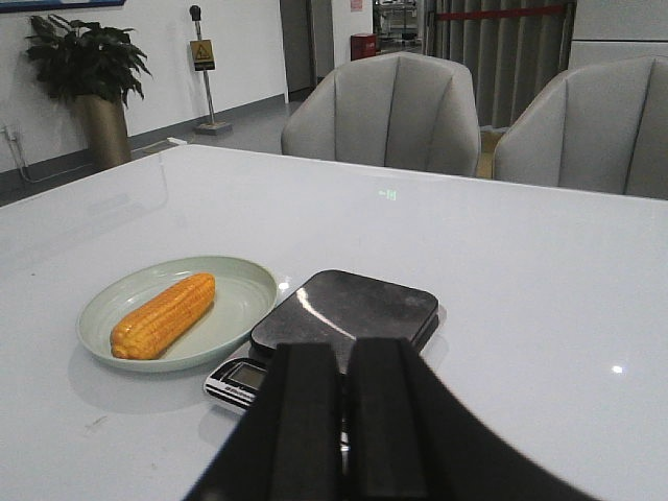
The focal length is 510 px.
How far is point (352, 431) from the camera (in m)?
0.087
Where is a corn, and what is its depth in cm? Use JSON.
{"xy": [147, 331], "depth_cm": 46.5}
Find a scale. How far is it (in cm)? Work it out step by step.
Pixel: (339, 307)
Endpoints: (220, 364), (424, 291)
Size in pixels = sqrt((424 - 220)^2 + (364 - 291)^2) = 217 px
Actual size: about 20.2 cm
Depth = focal length * actual size / size in pixels = 510 * 20.2 / 217 = 47.5 cm
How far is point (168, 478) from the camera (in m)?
0.370
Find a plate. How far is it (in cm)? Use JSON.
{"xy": [246, 289], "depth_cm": 57.8}
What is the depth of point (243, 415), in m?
0.083
